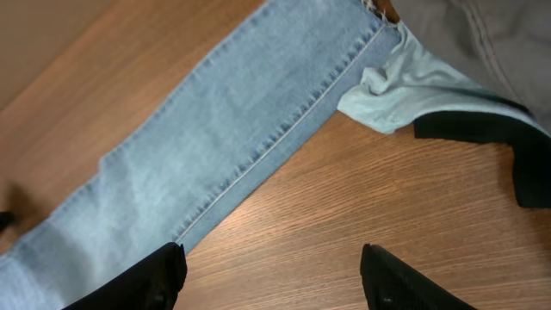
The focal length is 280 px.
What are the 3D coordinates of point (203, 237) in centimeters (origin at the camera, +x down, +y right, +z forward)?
(10.1, -8.4, 33.8)

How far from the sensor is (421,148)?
249 millimetres

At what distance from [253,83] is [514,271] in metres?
0.291

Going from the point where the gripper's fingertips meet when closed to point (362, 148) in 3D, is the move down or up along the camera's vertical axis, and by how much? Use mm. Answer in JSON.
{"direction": "up", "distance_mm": 40}

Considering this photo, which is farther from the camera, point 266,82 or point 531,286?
point 266,82

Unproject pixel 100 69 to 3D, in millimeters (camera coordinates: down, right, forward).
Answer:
(-125, -255, 409)

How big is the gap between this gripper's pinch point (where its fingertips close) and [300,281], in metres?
0.221

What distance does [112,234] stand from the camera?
399 mm

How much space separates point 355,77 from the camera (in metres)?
0.270

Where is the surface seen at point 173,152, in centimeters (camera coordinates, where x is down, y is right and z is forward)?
(-0.2, -12.7, 35.6)

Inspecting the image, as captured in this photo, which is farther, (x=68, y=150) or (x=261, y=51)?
(x=68, y=150)

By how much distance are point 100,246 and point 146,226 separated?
10.1 centimetres

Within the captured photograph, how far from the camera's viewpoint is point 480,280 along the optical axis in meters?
0.231

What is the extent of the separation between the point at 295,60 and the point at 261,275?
236 mm

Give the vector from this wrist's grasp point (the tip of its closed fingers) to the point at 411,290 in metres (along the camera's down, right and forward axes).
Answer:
(-0.004, 0.032, -0.032)

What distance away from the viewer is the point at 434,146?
24.5 cm

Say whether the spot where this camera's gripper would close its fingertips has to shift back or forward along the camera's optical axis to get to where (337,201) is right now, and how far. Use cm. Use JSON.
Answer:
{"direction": "forward", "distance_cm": 18.2}

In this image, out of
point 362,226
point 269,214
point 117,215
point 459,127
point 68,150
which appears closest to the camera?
point 459,127

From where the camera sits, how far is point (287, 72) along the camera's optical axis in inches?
11.72

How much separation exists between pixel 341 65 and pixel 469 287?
228mm

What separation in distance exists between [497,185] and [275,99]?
215 mm

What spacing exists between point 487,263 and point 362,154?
0.135 meters

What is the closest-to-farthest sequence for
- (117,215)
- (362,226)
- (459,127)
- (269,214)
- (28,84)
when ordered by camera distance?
(459,127) → (362,226) → (269,214) → (117,215) → (28,84)

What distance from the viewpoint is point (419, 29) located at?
216 mm

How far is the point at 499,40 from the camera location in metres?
0.175

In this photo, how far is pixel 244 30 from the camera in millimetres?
318
